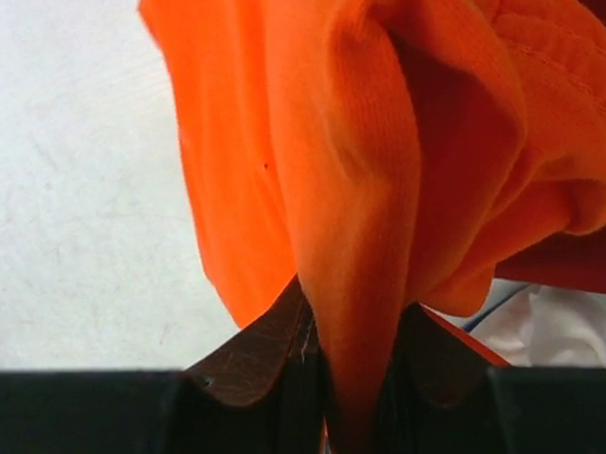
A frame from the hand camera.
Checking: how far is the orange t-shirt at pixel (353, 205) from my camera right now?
87 millimetres
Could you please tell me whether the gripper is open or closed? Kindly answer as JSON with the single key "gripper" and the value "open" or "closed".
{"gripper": "closed"}
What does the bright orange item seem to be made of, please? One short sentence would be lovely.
It seems to be made of soft fabric.
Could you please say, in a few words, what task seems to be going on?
Picking up or moving a piece of cloth
